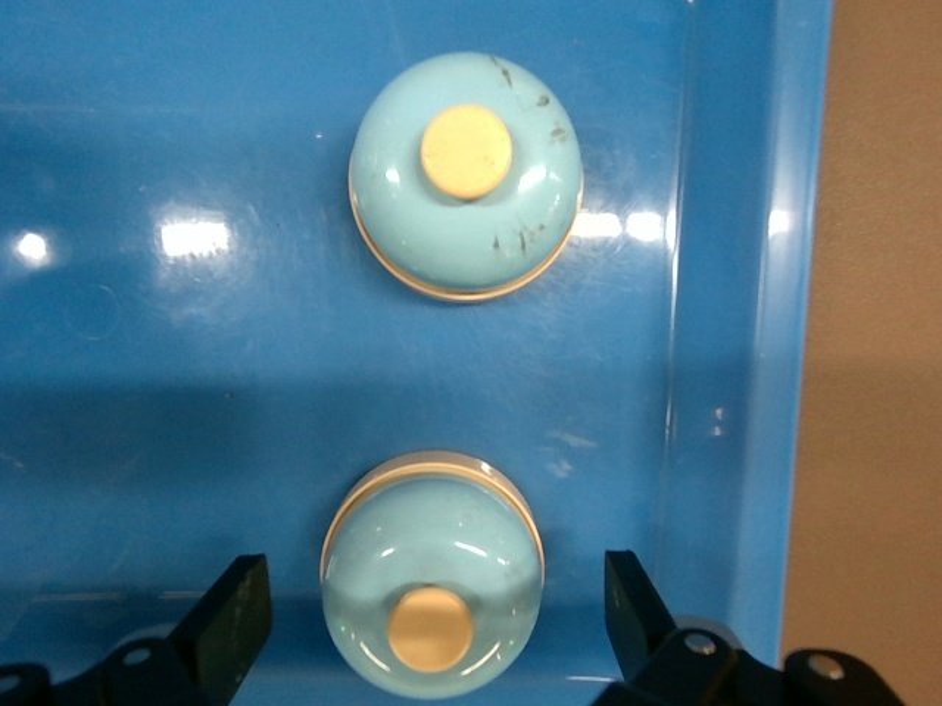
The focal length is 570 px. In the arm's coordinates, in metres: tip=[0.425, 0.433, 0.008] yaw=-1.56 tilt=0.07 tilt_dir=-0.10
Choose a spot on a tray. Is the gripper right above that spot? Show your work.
Tray: at (200, 393)
Spot straight below the gripper: (436, 562)
Gap right in the image ≈ -0.069 m
Gap up in the image ≈ 0.049 m
Image right, in the arm's axes = (cos(yaw), sin(yaw)) = (cos(-1.56), sin(-1.56)) = (0.011, -1.000)
Image up, in the arm's axes = (-sin(yaw), cos(yaw)) = (1.000, 0.011)
Move = gap right × image right + gap up × image up = -0.069 × (0.011, -1.000) + 0.049 × (1.000, 0.011) = (0.048, 0.070) m
Target = tip + move = (0.425, 0.433) + (0.048, 0.070) = (0.473, 0.503) m
Distance to move = √(0.048² + 0.070²) = 0.085 m
Lined up (within 0.02 m)? 0.085 ≥ 0.02, so no
